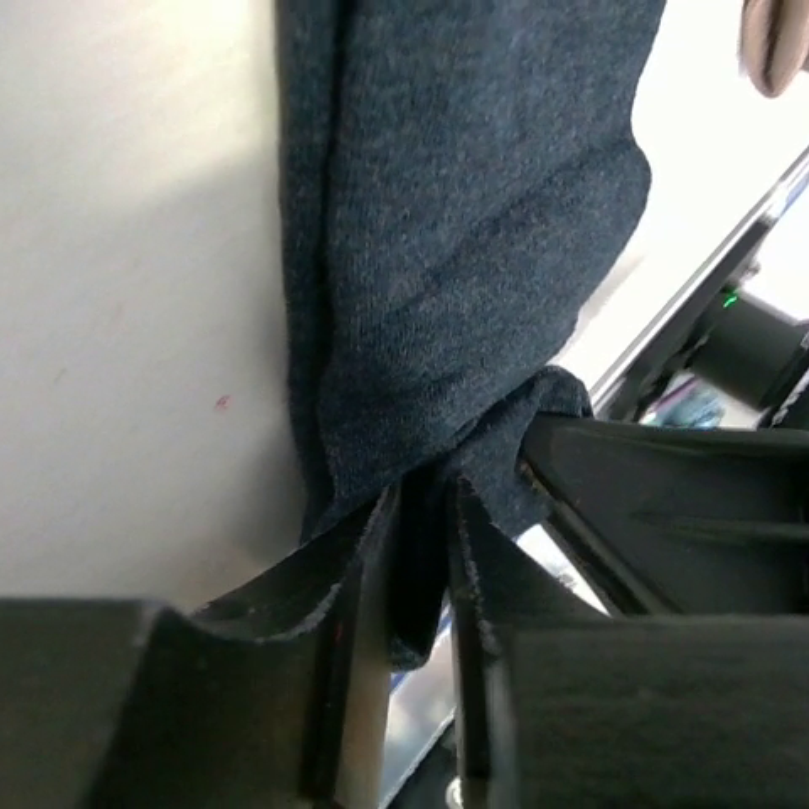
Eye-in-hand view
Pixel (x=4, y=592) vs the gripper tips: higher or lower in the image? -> lower
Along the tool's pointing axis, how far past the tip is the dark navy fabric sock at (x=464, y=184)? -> 11 mm
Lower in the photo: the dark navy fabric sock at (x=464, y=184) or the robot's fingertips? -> the robot's fingertips
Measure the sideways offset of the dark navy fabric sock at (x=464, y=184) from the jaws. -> right by 8 mm
